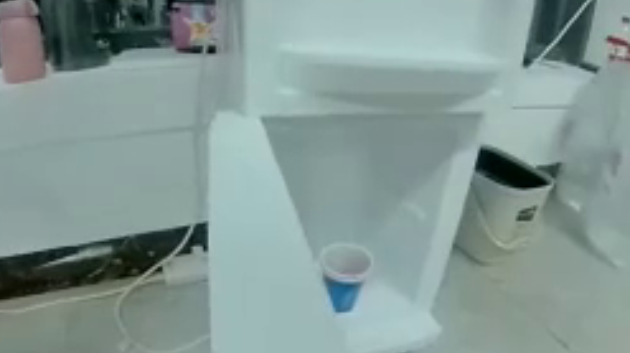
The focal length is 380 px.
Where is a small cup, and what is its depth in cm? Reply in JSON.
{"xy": [346, 267], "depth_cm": 54.1}
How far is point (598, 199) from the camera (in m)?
0.817
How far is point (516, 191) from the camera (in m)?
0.679
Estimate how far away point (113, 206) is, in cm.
62.3
